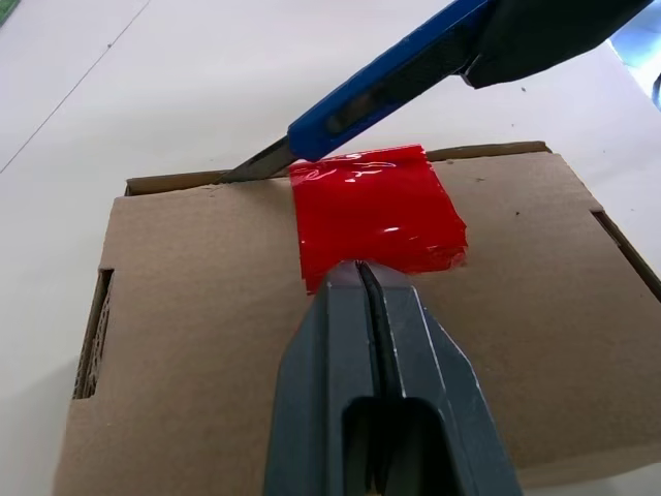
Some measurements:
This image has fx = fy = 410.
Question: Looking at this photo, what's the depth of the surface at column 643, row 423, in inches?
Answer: 3.5

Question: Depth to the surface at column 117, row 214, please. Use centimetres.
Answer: 12.3

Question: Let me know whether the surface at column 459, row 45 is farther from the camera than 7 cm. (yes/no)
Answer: Yes.

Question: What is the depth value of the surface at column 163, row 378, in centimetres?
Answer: 9.2

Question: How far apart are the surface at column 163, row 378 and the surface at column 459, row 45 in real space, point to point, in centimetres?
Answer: 11.1

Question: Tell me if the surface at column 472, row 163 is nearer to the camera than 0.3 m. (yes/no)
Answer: Yes.

